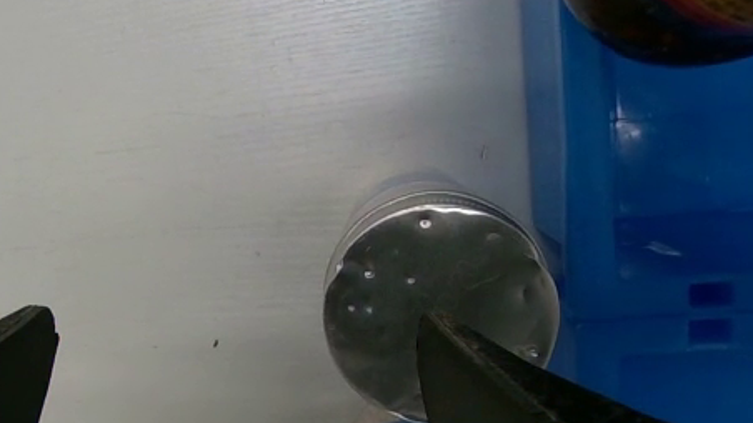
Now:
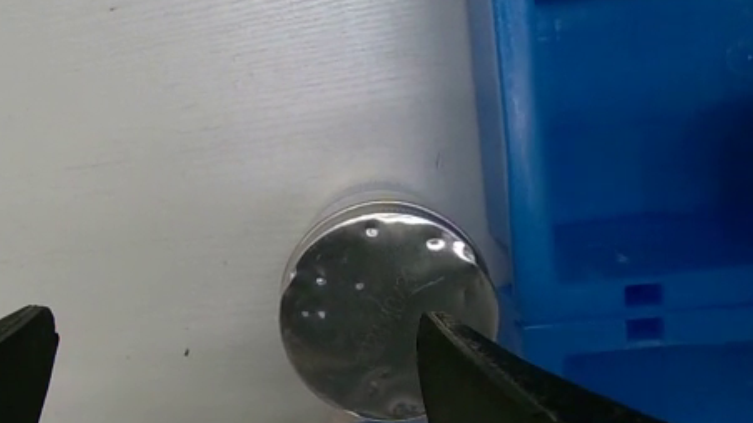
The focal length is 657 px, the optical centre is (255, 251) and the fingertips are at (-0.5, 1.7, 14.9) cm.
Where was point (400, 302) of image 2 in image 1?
[453, 299]
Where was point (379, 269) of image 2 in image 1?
[433, 263]
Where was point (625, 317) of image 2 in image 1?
[689, 317]
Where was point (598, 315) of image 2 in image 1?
[659, 314]
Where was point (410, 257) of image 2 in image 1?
[467, 251]
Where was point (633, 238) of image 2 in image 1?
[703, 235]
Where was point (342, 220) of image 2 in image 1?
[393, 211]
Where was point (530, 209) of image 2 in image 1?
[588, 201]
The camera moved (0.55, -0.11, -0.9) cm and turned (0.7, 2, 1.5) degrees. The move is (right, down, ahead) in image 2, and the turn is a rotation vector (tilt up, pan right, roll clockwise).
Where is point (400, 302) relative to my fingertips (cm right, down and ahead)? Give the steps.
In image 1: (453, 299)
Lens distortion: small
Without the rotation = (453, 299) rotated by (-0.7, -2, -1.5) degrees = (430, 302)
Disparity in x = 430 − 400 = 30 px
Pixels from centre = 430 − 255 = 175 px
Depth = (focal length × move right − pixels from centre × move ahead) ÷ disparity = (657 × 0.55 − 175 × (-0.9)) ÷ 30 = (361.35 − (-157.5)) ÷ 30 = 518.85 ÷ 30 = 17.3 cm
Right of the camera = (x − centre x) × depth ÷ focal length = (400 − 255) × 17.3 ÷ 657 = 3.8 cm
Down from the camera = (y − centre y) × depth ÷ focal length = (302 − 251) × 17.3 ÷ 657 = 1.3 cm
Offset = (right, down, depth) − fingertips = (3.8, 1.3, 17.3) − (-0.5, 1.7, 14.9) = (4.3, -0.4, 2.4) cm
Between the fingers? no
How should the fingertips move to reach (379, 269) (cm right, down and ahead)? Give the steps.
In image 1: (433, 263)
Lens distortion: small
Without the rotation = (433, 263) rotated by (-0.7, -2, -1.5) degrees = (409, 267)
Disparity in x = 409 − 379 = 30 px
Pixels from centre = 409 − 255 = 154 px
Depth = (focal length × move right − pixels from centre × move ahead) ÷ disparity = (657 × 0.55 − 154 × (-0.9)) ÷ 30 = (361.35 − (-138.6)) ÷ 30 = 499.95 ÷ 30 = 16.7 cm
Right of the camera = (x − centre x) × depth ÷ focal length = (379 − 255) × 16.7 ÷ 657 = 3.2 cm
Down from the camera = (y − centre y) × depth ÷ focal length = (269 − 251) × 16.7 ÷ 657 = 0.5 cm
Offset = (right, down, depth) − fingertips = (3.2, 0.5, 16.7) − (-0.5, 1.7, 14.9) = (3.7, -1.2, 1.8) cm
Between the fingers? no
